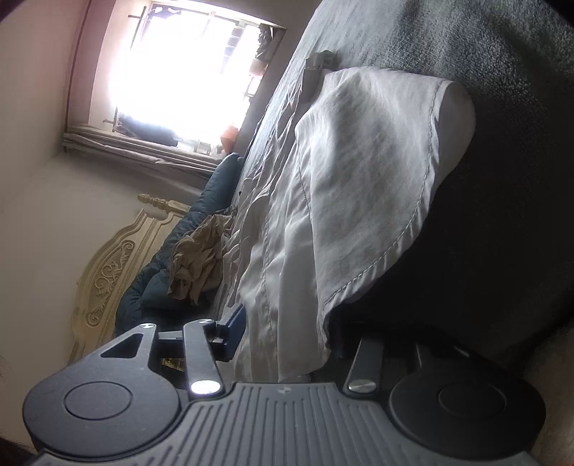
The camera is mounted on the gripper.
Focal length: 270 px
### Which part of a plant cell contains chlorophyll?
The chloroplast

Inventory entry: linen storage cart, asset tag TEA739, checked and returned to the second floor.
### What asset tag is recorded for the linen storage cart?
TEA739

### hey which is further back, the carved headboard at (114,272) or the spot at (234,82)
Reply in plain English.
Checking the carved headboard at (114,272) against the spot at (234,82), the farther from the camera turns out to be the spot at (234,82).

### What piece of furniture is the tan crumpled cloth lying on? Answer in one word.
Bed

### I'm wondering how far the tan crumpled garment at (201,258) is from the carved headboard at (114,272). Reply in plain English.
The Euclidean distance from the carved headboard at (114,272) to the tan crumpled garment at (201,258) measures 109 centimeters.

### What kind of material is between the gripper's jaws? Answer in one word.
Fabric

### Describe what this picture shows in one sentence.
A black gripper is at a piece of pale cloth in a tilted view of a bedroom with a carved headboard, rumpled bedding and a bright window.

